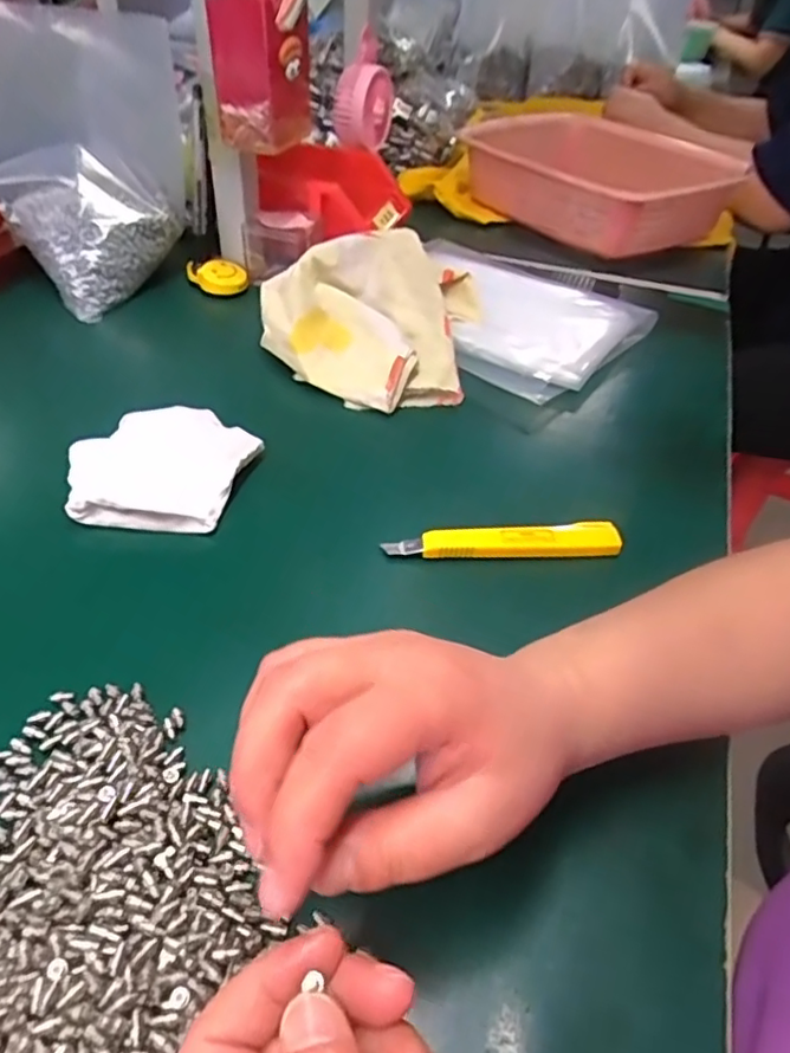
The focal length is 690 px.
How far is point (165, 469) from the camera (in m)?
0.41
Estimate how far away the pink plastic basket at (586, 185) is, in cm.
77.1
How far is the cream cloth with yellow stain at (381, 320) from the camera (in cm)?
53.6
